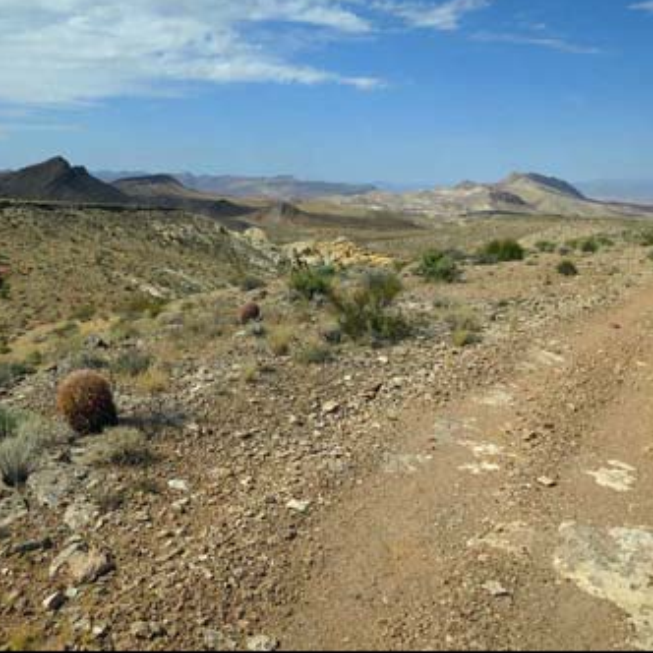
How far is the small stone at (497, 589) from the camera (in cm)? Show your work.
Edge pixels: (482, 583), (510, 595)
True span ≈ 27.3 cm
Span in the image = √((510 - 482)² + (595 - 583)²) = 30 px
Focal length ≈ 670 px
Depth = focal length × true span / span in the image = 670 × 27.3 / 30 = 609.7 cm
